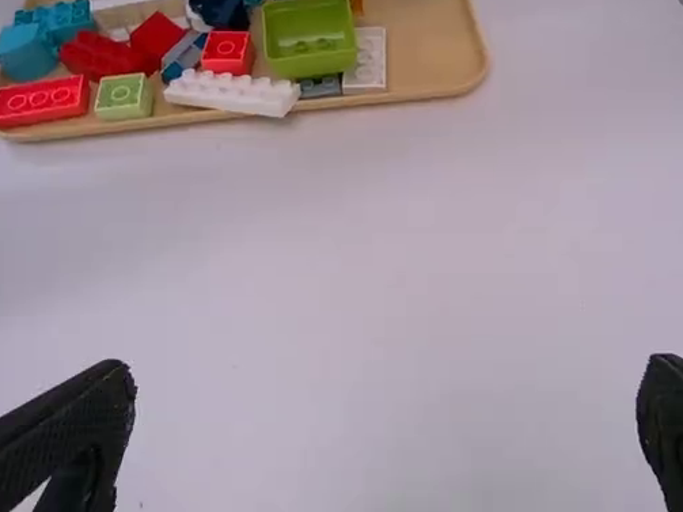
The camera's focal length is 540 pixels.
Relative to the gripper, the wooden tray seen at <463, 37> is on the right.
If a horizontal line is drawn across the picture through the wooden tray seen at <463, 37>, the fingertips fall below it.
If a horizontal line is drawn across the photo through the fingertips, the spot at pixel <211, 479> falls below it.
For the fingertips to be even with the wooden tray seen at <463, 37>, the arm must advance 0.38 m.
